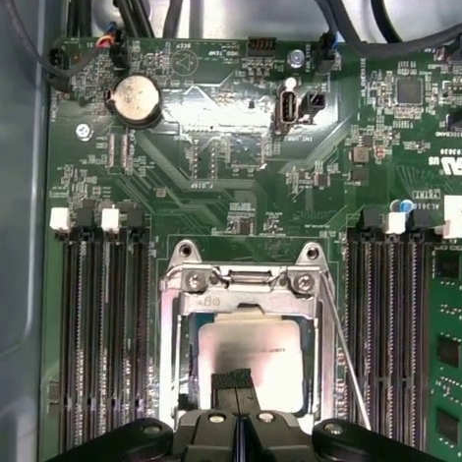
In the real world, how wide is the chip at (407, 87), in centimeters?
1.2 cm.
